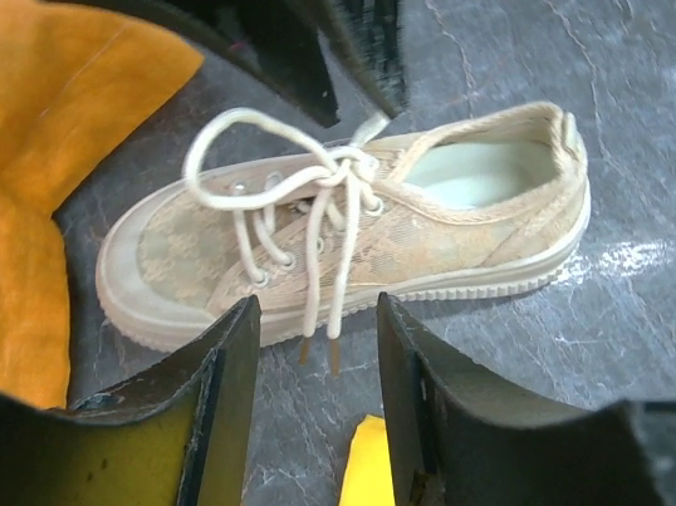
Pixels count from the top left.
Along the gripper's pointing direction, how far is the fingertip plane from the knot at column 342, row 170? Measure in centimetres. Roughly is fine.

7

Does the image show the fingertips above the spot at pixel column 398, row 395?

yes

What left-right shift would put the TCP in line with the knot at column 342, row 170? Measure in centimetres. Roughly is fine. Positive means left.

-1

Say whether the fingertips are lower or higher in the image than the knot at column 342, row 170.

lower

